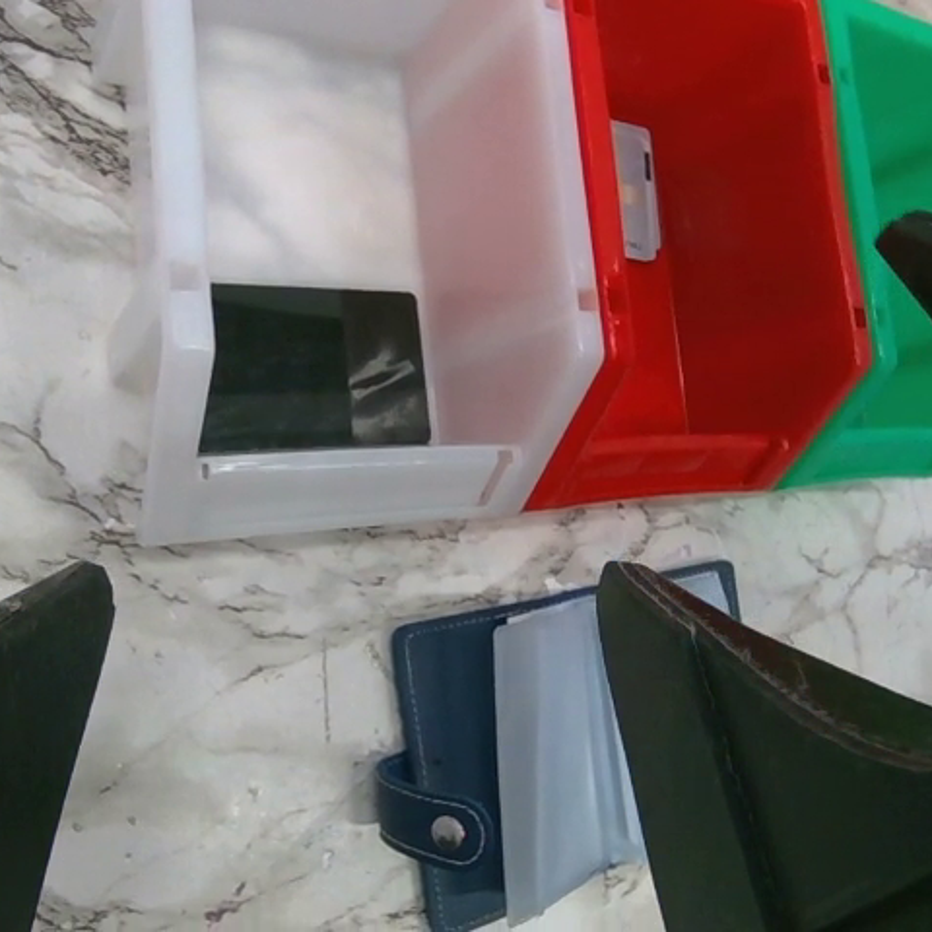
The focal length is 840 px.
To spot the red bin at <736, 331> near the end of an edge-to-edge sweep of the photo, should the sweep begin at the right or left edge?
left
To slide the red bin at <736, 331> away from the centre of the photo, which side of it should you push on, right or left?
left
